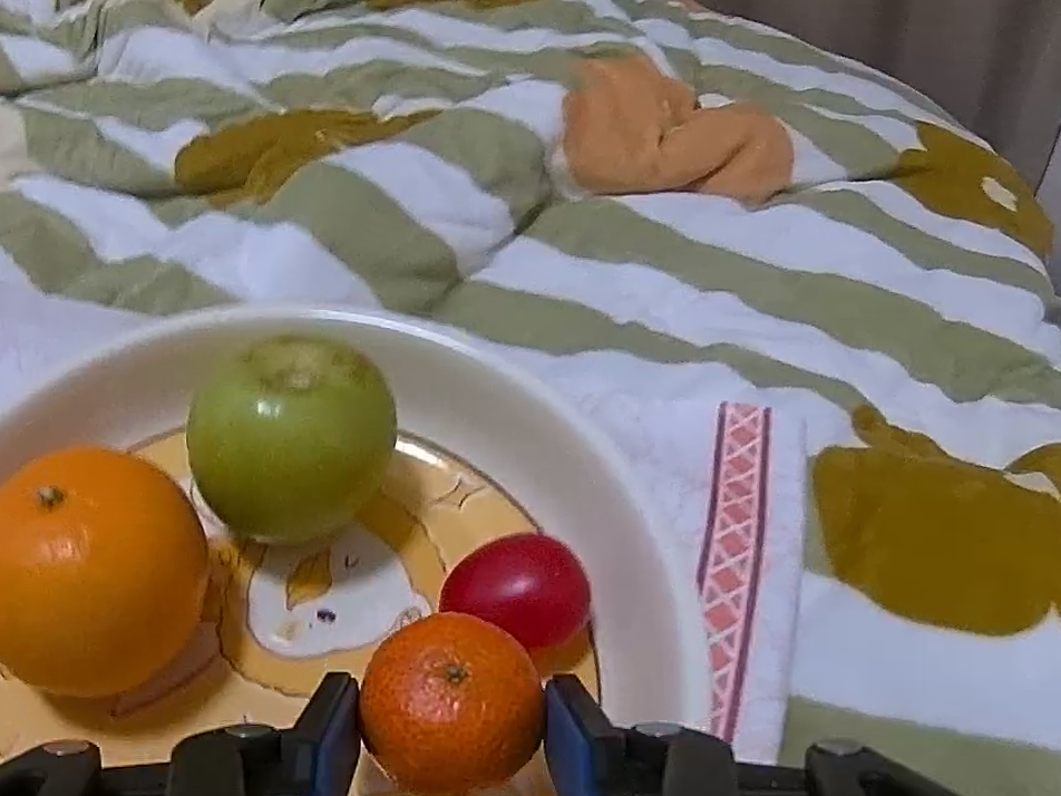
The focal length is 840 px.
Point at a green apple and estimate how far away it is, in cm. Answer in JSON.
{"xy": [295, 421], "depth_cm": 18.6}
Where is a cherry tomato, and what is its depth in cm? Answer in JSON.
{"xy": [518, 582], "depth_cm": 18.9}
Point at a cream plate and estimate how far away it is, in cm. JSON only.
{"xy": [493, 457], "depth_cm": 22.8}
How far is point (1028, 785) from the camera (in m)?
0.287
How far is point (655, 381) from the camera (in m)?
0.473
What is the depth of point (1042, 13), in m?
0.773
